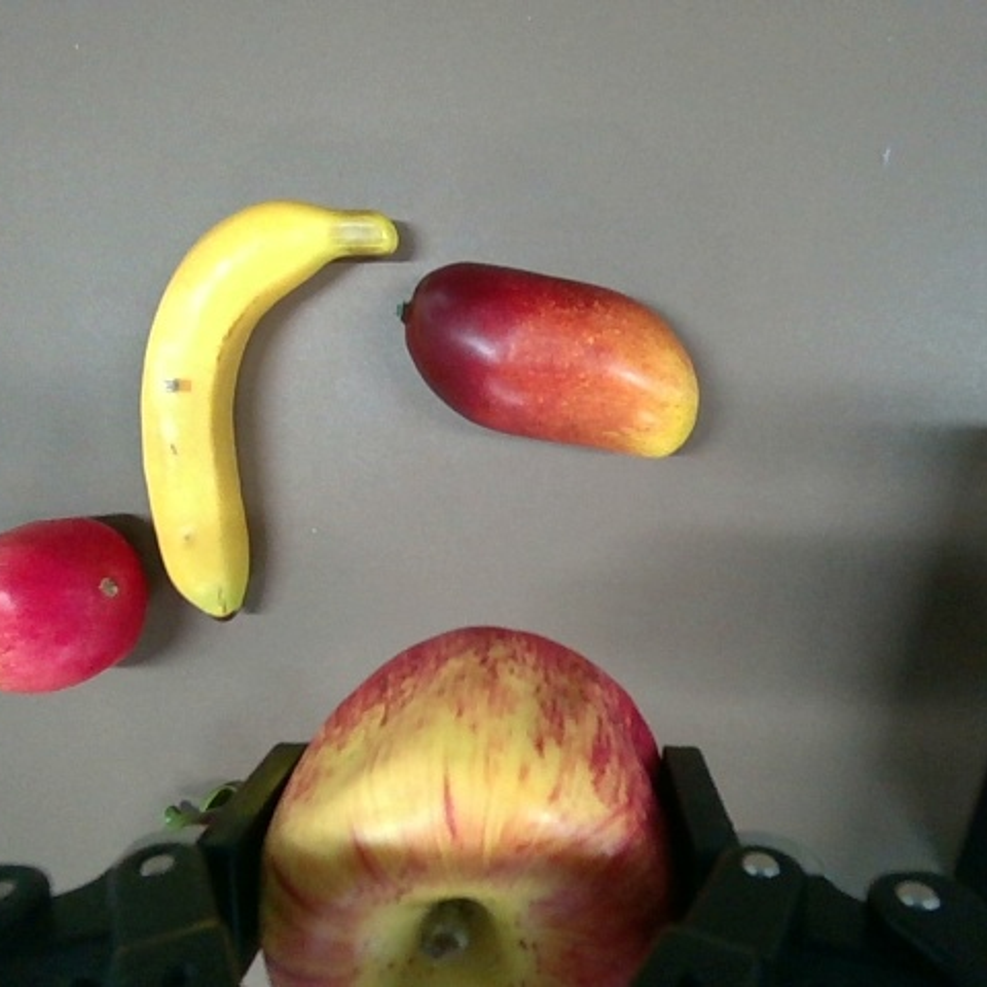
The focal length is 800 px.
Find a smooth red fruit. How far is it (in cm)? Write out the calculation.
Position in the image: (38, 605)
Edges: (14, 528), (74, 686)
Size in pixels = √((74 − 14)² + (686 − 528)²) = 169 px
True size ≈ 7.1 cm
Depth = focal length × true size / size in pixels = 800 × 7.1 / 169 = 33.6 cm
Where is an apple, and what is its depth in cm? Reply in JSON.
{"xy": [467, 815], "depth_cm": 11.0}
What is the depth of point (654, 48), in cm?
32.5
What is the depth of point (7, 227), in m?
0.363
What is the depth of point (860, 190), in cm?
32.6
